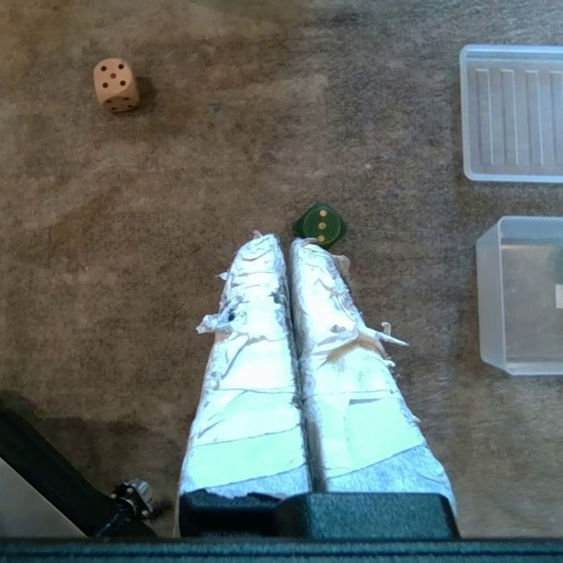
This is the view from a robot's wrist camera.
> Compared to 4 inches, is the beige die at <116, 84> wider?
Nope.
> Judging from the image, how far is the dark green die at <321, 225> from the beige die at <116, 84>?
~12.2 inches.
